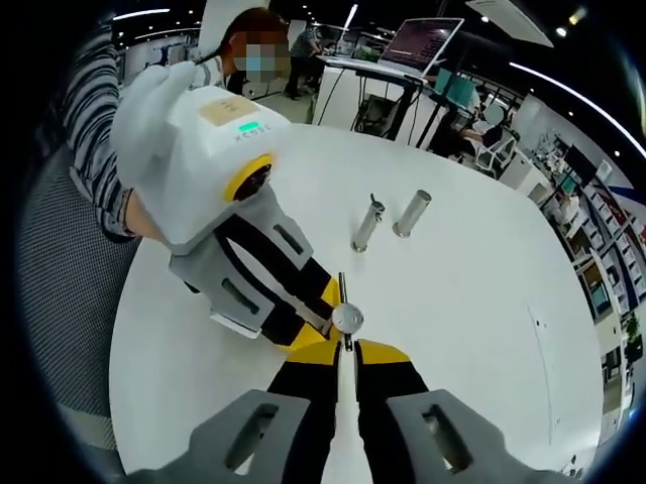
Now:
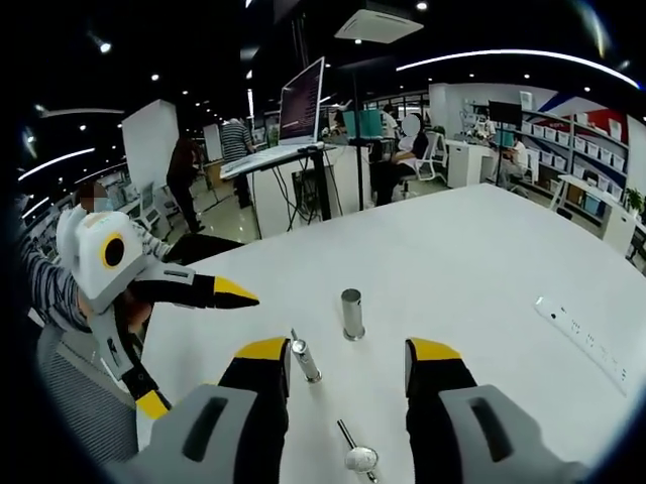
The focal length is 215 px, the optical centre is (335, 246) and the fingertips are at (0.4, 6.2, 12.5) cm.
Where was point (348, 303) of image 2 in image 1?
[420, 199]
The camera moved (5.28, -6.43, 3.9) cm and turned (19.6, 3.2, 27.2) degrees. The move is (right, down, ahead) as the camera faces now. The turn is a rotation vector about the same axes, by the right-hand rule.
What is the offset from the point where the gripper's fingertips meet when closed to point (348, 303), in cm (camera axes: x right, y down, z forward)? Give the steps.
In image 1: (420, 199)
Lens distortion: too large to triangulate
Depth by eye ≈ 19.8 cm
Right of the camera ≈ 1.2 cm
Down from the camera ≈ 5.4 cm
From the fingertips = (right, down, depth) - fingertips = (1.2, 5.4, 19.8) - (0.4, 6.2, 12.5) = (0.8, -0.8, 7.3) cm
Between the fingers? no
